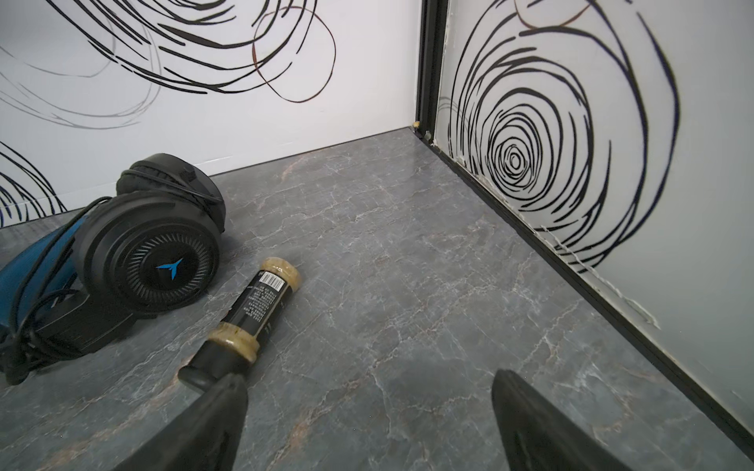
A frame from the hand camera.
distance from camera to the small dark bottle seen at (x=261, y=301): 0.21 m.
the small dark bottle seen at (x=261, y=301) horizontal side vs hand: Left.
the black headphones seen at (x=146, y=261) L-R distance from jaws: Left by 0.17 m.
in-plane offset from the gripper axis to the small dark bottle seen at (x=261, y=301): Left by 0.08 m / down by 0.05 m.
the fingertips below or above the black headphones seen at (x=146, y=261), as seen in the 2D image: Below.
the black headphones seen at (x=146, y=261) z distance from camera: 0.21 m.
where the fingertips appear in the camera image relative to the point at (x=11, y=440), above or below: Above.
